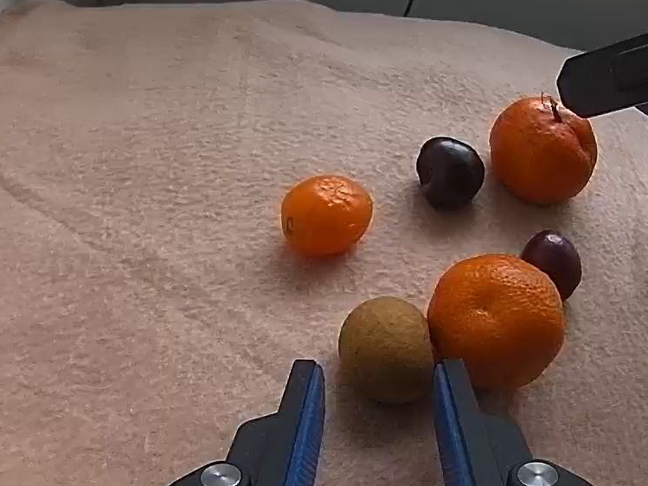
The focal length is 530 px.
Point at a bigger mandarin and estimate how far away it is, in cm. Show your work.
Location: (492, 310)
Edge pixels: (443, 273), (550, 363)
Size in the image = sqrt((550 - 443)**2 + (363 - 273)**2) = 140 px
True size ~ 3.7 cm
Depth = focal length * true size / size in the image = 530 * 3.7 / 140 = 14.0 cm
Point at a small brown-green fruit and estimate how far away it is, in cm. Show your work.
Location: (387, 344)
Edge pixels: (379, 297), (392, 404)
Size in the image = sqrt((392 - 379)**2 + (404 - 297)**2) = 108 px
True size ~ 2.7 cm
Depth = focal length * true size / size in the image = 530 * 2.7 / 108 = 13.2 cm
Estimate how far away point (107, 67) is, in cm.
21.0
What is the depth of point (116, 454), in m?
0.11
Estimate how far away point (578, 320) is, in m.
0.16
